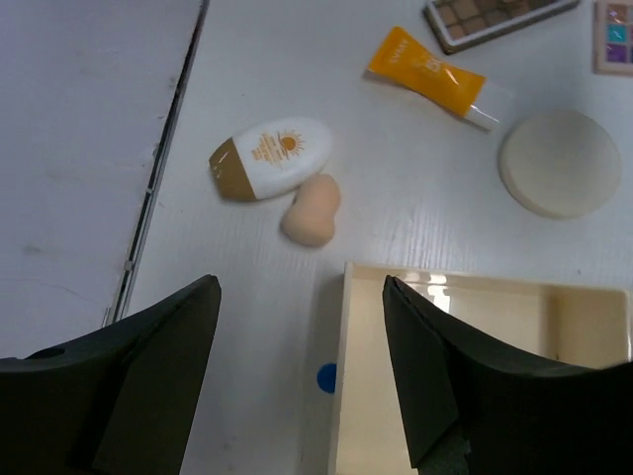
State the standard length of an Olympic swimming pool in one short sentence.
An Olympic swimming pool is 50 metres long.
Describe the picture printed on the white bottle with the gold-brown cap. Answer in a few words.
An orange sun with rays
Depth to the orange tube near (430,76), please. Answer in a sentence.
The orange tube near (430,76) sits 30.3 centimeters from the camera.
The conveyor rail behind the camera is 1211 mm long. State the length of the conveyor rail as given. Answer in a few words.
1211 mm
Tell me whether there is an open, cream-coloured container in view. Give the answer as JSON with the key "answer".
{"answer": "yes"}
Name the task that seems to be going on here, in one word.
Sorting
If you stretched a string from pixel (101,67) straight to the orange tube near (430,76), how long would it be? Answer in a sentence.
Taking depth into account, pixel (101,67) and the orange tube near (430,76) are 28.3 centimeters apart.
Measure the straight-line distance from the round cream disc near (559,163) to pixel (399,26). Answer in a sentence.
A straight line from the round cream disc near (559,163) to pixel (399,26) would be 17.9 centimeters long.
How far away does the round cream disc near (559,163) sit from the point where this was shot? Answer in a sentence.
Relative to the camera, the round cream disc near (559,163) sits at a depth of 30.5 centimeters.
